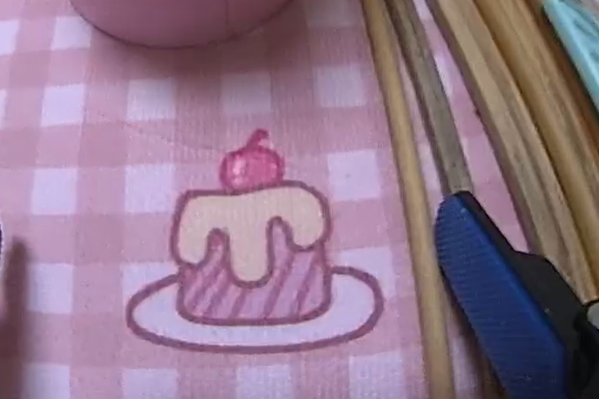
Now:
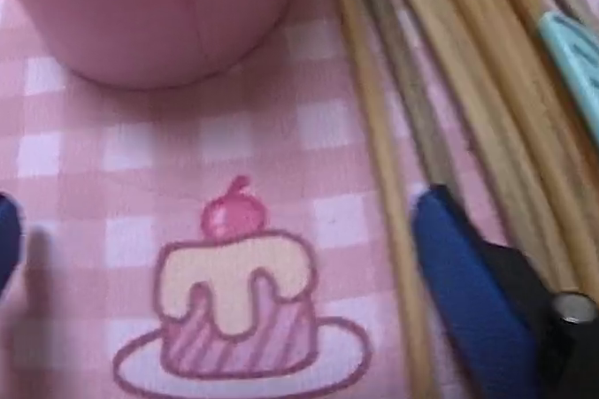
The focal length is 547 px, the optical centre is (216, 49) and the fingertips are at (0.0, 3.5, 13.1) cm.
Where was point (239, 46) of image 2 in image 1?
[260, 11]
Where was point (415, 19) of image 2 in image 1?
out of view
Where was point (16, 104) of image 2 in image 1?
[42, 58]
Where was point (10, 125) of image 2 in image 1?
[35, 77]
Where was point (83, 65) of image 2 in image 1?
[110, 24]
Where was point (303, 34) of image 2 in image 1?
[321, 3]
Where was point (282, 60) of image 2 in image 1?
[300, 26]
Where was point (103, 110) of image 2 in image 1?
[128, 65]
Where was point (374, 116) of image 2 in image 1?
[389, 79]
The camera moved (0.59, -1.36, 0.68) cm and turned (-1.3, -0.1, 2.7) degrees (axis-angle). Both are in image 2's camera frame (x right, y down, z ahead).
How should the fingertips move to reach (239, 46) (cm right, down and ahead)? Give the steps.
Same point in image 1: (260, 11)
Lens distortion: small
Corrected for the turn = (260, 11) rotated by (1.3, 0.1, -2.7) degrees = (259, -4)
Parallax in y = -4 − 46 = -50 px
Pixels from centre = -4 − 49 = -53 px
Depth = (focal length × move down − pixels from centre × move ahead) ÷ parallax = (547 × (-1.36) − (-53) × 0.68) ÷ (-50) = (-743.92 − (-36.04)) ÷ (-50) = -707.88 ÷ (-50) = 14.2 cm
Right of the camera = (x − centre x) × depth ÷ focal length = (239 − 216) × 14.2 ÷ 547 = 0.6 cm
Down from the camera = (y − centre y) × depth ÷ focal length = (46 − 49) × 14.2 ÷ 547 = -0.1 cm
From the fingertips = (right, down, depth) − fingertips = (0.6, -0.1, 14.2) − (0.0, 3.5, 13.1) = (0.6, -3.6, 1.1) cm
Would the fingertips close on that exact spot? no
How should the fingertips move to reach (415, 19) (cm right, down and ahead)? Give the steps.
Same point in image 1: out of view, so can't triangulate
Estimated depth ≈ 14.2 cm
Right of the camera ≈ 5.4 cm
Down from the camera ≈ -0.8 cm
From the fingertips = (right, down, depth) − fingertips = (5.4, -0.8, 14.2) − (0.0, 3.5, 13.1) = (5.4, -4.3, 1.1) cm
Would the fingertips close on that exact spot? no
